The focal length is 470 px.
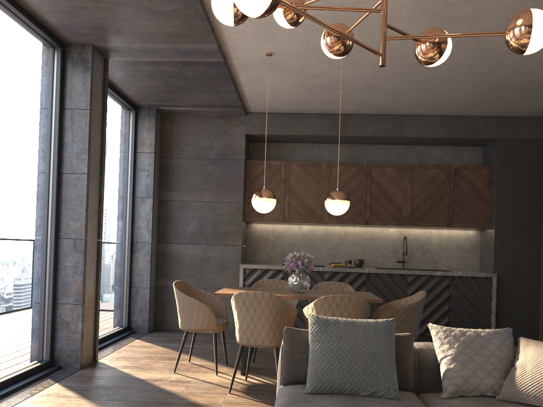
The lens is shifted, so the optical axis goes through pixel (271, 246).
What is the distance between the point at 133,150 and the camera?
617 cm

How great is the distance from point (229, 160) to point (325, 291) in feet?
8.91

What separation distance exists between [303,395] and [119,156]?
4.29 meters

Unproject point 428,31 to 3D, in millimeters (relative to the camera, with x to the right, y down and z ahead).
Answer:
(807, -1110, 2412)

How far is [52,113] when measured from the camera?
13.9ft

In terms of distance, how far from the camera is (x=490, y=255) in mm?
6377

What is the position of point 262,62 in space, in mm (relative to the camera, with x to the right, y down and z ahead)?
(-94, -1860, 4728)

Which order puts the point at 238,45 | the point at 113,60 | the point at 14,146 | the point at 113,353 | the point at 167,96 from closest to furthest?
the point at 14,146
the point at 238,45
the point at 113,60
the point at 113,353
the point at 167,96

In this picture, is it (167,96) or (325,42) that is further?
(167,96)

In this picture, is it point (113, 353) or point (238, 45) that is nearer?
point (238, 45)

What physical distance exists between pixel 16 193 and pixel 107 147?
1863mm

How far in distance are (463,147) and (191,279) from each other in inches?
170

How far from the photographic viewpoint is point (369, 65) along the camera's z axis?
4.72 metres

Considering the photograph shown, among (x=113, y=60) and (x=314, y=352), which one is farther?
(x=113, y=60)

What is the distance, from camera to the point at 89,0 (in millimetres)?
3544

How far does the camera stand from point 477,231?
6744mm

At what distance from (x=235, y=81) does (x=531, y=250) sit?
4.40m

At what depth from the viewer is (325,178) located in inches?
257

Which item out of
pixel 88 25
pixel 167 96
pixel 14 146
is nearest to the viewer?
pixel 14 146

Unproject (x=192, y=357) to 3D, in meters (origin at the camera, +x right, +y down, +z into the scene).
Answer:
(-0.83, 1.17, 4.92)

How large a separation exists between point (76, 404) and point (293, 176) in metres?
4.19

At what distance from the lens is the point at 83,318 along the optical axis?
4.33m

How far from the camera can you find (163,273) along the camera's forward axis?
6.53 meters
